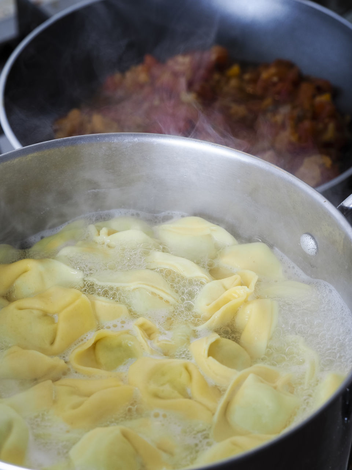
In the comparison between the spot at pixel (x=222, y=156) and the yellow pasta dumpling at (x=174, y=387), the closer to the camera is the yellow pasta dumpling at (x=174, y=387).
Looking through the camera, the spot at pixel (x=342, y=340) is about 372 millimeters away.
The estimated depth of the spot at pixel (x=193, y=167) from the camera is 414 millimeters.
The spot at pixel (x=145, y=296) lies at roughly 390 millimeters from the camera.
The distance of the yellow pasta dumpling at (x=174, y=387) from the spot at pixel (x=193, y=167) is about 125 millimeters.
